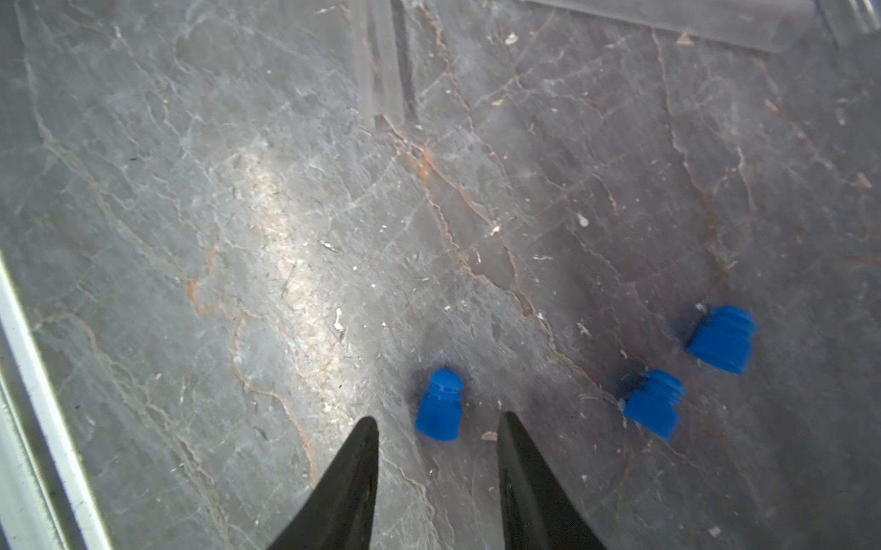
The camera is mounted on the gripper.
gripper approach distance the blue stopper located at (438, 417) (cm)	2
